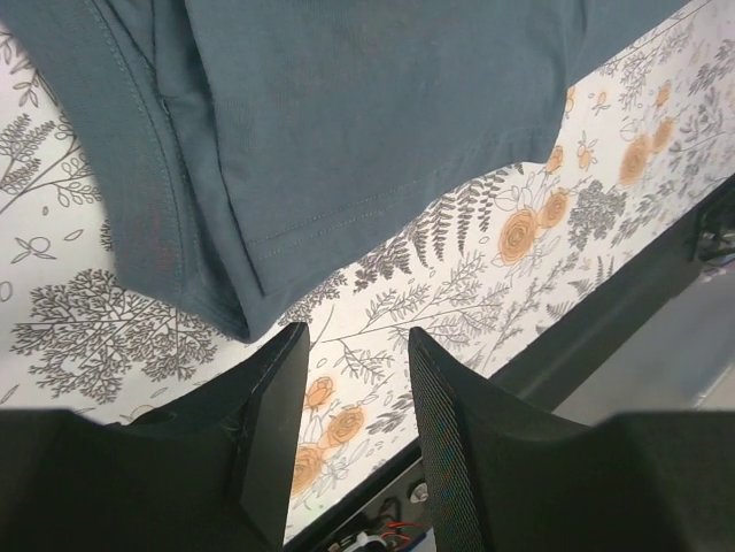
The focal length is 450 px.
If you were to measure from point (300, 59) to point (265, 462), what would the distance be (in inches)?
5.75

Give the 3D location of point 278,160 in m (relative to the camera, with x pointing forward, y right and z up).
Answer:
(0.178, -0.032, 0.047)

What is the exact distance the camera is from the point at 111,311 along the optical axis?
6.98 inches

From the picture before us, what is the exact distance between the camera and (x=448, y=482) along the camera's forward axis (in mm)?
78

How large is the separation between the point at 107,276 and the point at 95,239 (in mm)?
15

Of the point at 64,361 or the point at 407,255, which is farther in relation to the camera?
the point at 407,255

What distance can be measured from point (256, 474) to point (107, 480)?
4.4cm

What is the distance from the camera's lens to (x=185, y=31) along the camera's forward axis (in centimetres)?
14.7

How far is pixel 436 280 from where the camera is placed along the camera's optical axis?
28.2 cm

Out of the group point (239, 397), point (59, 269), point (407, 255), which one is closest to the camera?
point (239, 397)

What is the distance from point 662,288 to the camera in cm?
51.7

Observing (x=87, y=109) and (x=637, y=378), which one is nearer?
(x=87, y=109)

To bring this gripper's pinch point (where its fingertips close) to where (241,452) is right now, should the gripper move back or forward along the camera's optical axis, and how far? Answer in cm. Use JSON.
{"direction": "back", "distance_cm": 7.9}

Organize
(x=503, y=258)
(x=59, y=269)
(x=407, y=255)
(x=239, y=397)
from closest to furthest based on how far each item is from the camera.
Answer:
(x=239, y=397) → (x=59, y=269) → (x=407, y=255) → (x=503, y=258)

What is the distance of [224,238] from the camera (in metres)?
0.18

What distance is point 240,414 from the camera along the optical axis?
0.254ft

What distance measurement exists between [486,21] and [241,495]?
22.2 cm

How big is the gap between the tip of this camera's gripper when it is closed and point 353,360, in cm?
12.1

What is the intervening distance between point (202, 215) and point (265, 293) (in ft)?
0.13

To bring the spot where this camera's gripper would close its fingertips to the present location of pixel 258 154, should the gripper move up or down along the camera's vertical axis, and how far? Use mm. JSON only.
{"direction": "up", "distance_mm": 66}

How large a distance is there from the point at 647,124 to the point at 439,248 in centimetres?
23.0

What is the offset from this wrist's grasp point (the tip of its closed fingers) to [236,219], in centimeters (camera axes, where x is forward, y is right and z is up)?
(2.7, -4.7, 4.2)

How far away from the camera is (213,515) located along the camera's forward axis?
0.06m

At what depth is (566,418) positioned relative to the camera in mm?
498

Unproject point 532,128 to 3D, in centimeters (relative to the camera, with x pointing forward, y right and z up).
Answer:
(24.9, 9.7, 8.4)

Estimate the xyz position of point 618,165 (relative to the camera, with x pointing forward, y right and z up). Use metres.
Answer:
(0.358, 0.209, 0.092)

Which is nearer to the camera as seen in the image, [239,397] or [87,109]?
[239,397]
